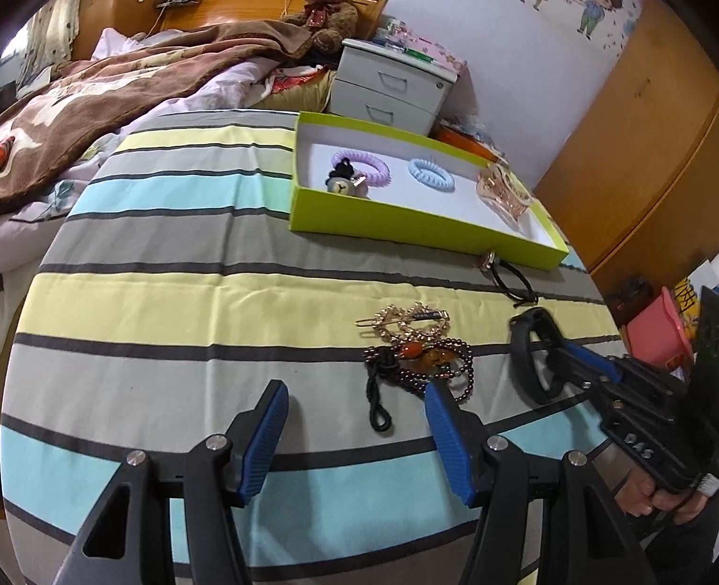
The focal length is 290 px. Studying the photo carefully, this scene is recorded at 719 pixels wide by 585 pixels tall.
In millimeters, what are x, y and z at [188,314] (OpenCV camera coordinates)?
(-88, 10, 131)

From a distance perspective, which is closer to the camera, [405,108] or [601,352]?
[601,352]

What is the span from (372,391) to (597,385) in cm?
14.8

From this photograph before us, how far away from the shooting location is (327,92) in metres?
0.87

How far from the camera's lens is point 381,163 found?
0.26 meters

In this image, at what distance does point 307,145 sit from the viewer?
0.26m

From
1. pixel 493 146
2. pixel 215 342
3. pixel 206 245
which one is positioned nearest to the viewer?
pixel 215 342

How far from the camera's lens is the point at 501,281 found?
21.2 cm

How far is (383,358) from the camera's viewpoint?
0.14 m

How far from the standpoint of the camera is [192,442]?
97 millimetres

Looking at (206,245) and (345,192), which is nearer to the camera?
(206,245)

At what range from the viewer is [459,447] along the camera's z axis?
0.07 m

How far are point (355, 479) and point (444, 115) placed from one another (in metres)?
1.47

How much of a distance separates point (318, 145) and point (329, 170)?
0.168ft

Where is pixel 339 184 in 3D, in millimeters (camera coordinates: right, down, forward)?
(-14, -78, 199)

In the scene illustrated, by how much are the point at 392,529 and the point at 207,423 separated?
9.6 cm

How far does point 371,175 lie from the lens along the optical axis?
0.24 metres

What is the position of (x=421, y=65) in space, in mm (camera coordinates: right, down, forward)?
(203, -750, 723)

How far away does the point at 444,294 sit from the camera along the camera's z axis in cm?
19.4

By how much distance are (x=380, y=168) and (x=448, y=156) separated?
0.358 feet

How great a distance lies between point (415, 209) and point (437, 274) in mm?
50

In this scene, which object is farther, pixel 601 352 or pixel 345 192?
pixel 601 352

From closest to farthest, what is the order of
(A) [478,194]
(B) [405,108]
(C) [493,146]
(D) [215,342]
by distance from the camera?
(D) [215,342] < (A) [478,194] < (B) [405,108] < (C) [493,146]
